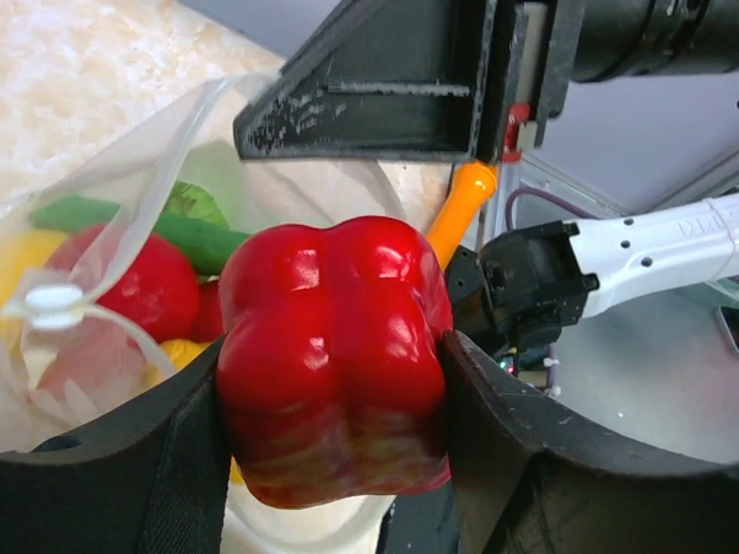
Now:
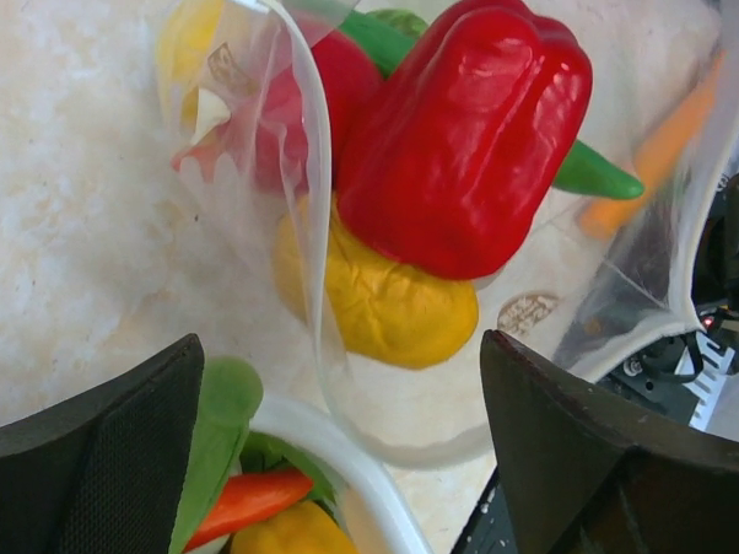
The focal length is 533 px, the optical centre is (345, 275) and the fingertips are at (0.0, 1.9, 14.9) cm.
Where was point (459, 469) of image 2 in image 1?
[350, 549]
